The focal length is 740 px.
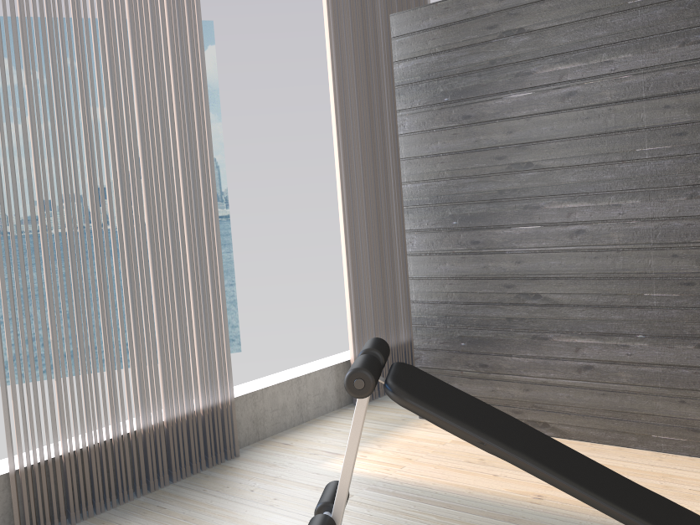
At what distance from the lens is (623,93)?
10.3 ft

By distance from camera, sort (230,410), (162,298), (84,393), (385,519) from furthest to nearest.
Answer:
(230,410), (162,298), (84,393), (385,519)

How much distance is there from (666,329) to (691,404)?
0.32 metres

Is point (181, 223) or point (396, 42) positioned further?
point (396, 42)

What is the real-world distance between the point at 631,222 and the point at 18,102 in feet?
101

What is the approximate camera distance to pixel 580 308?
11.1 feet

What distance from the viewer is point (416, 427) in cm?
385

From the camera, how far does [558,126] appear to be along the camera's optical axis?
334cm

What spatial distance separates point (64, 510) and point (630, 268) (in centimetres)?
252

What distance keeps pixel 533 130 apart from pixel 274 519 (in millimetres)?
2038

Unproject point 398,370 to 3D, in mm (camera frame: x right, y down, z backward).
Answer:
(136, 305, -2107)

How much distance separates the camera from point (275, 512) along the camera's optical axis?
2.91 m

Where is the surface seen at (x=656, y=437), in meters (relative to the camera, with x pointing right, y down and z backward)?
(1.33, 0.76, -3.22)

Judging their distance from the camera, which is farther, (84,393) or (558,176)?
(558,176)

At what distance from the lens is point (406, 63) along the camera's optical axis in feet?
12.5

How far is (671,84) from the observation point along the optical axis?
303cm

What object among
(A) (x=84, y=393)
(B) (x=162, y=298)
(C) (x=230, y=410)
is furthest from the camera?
(C) (x=230, y=410)

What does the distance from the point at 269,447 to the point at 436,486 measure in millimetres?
1015

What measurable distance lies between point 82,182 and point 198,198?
0.60 m

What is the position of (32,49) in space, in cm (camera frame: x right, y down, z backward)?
(-121, -81, -282)

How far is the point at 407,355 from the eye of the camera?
473 cm

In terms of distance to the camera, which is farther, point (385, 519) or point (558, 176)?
point (558, 176)

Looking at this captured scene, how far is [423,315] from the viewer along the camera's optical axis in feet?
12.8
